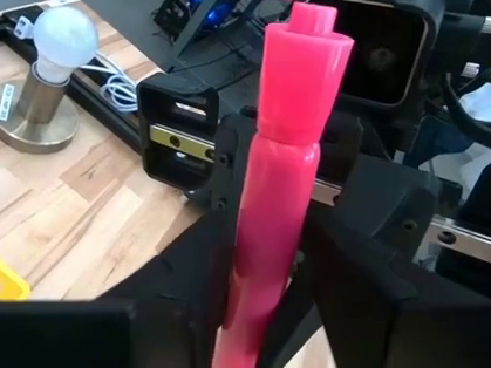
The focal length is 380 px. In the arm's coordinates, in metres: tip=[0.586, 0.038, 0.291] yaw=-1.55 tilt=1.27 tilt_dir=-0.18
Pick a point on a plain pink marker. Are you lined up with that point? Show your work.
Plain pink marker: at (284, 169)
Where the gripper would land, going straight down: below the image
Offset right in the image ≈ -0.014 m
Offset up in the image ≈ -0.007 m, after correcting for the viewing angle (in raw pixels, the point is above the landing spot)
Image right, in the arm's axes = (cos(yaw), sin(yaw)) = (cos(-1.55), sin(-1.55)) = (0.021, -1.000)
Image up, in the arm's axes = (-sin(yaw), cos(yaw)) = (1.000, 0.021)
Move = offset right × image right + offset up × image up = -0.014 × (0.021, -1.000) + (-0.007) × (1.000, 0.021) = (-0.007, 0.014) m
Target = tip + move = (0.586, 0.038) + (-0.007, 0.014) = (0.579, 0.052) m
Distance to move = √((-0.007)² + 0.014²) = 0.016 m
Lined up (within 0.02 m)? 0.016 < 0.02, so yes
